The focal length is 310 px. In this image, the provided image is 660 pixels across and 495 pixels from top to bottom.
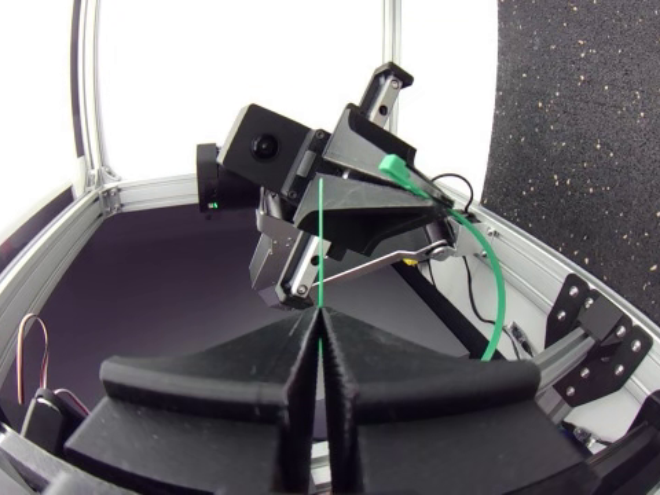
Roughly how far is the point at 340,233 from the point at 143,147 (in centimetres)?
69.0

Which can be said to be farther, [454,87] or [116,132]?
[116,132]

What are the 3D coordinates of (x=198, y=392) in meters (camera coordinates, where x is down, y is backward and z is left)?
(0.021, -0.038, 0.018)

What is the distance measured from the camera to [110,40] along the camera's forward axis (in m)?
0.475

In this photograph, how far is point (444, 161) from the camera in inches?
23.80

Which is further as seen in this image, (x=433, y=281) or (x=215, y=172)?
(x=433, y=281)

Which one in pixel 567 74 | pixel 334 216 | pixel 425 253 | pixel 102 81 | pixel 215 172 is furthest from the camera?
pixel 102 81

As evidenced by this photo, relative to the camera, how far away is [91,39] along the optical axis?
431 millimetres

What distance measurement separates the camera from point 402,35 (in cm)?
63.5

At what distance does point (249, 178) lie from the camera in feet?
0.610

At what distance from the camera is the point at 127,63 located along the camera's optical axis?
1.710ft

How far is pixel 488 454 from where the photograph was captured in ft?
0.096

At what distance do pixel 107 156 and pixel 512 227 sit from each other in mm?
871

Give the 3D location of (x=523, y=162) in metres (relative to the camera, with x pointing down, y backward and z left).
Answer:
(-0.124, -0.396, -0.293)

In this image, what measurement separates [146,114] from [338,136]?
0.672 m

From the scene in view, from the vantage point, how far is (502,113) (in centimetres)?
41.0

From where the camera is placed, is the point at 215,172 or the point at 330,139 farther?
the point at 215,172

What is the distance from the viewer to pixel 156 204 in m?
0.665

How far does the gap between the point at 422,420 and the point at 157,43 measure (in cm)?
80.4

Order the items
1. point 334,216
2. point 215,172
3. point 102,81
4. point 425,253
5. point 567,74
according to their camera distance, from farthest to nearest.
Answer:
point 102,81 → point 425,253 → point 567,74 → point 215,172 → point 334,216

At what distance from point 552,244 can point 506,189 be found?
12.0 cm

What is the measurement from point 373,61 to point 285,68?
0.758ft

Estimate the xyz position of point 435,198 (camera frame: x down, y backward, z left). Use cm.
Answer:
(-1.7, -10.5, -3.7)
